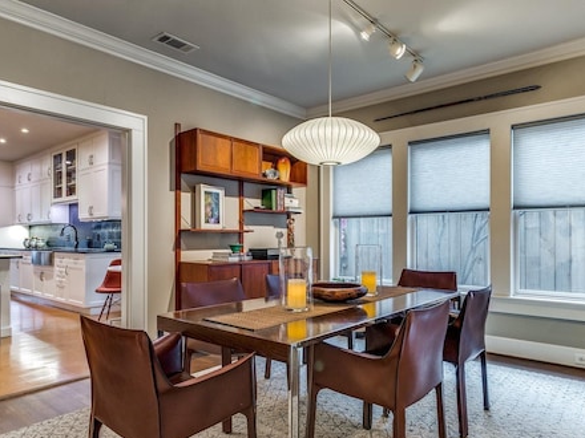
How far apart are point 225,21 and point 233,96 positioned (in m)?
1.35

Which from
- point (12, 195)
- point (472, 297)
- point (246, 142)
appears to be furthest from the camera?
point (12, 195)

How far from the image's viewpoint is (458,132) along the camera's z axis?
419cm

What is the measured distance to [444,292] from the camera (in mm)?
2960

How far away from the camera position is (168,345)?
6.43 ft

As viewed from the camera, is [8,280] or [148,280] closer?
[148,280]

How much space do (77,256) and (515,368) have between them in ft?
18.8

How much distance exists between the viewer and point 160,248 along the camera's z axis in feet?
12.4

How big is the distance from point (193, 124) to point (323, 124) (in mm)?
1784

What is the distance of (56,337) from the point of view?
4574mm

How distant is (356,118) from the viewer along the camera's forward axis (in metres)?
5.03

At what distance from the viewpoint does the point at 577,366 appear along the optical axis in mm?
3469

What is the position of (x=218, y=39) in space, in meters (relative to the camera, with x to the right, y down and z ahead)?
(-0.60, -1.46, 3.47)

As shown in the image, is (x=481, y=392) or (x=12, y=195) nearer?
(x=481, y=392)

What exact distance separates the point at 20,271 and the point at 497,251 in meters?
7.84

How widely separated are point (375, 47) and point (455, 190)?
1.64 m

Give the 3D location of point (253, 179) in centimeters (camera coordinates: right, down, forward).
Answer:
(-41, -41, 444)

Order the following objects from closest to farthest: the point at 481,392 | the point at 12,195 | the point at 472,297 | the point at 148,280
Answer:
the point at 472,297 < the point at 481,392 < the point at 148,280 < the point at 12,195

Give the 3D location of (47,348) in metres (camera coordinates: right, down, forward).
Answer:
(-2.47, 1.31, 4.14)

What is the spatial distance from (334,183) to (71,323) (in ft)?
12.7

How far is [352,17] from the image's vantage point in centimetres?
313

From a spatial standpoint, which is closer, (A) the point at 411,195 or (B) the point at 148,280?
(B) the point at 148,280

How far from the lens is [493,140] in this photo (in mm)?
3971
